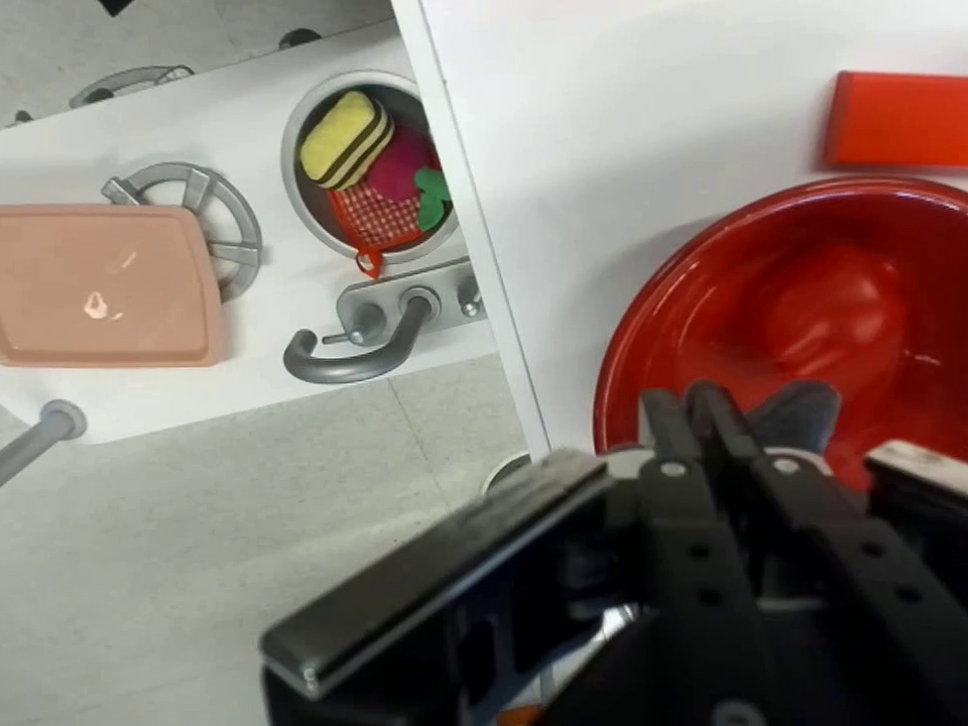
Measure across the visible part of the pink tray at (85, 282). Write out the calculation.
Actual size ≈ 14.8 cm
Edge pixels: (83, 205), (83, 367)
Size in the image = 367 − 205 = 162 px
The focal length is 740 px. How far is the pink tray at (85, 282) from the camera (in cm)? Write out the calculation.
Distance from the camera = focal length × actual size ÷ size in the image = 740 × 14.8 ÷ 162 = 67.6 cm
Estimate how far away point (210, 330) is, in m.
0.656
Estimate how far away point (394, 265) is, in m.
0.664
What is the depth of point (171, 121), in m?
0.616
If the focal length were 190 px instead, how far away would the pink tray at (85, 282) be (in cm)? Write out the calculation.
Distance from the camera = focal length × actual size ÷ size in the image = 190 × 14.8 ÷ 162 = 17.4 cm
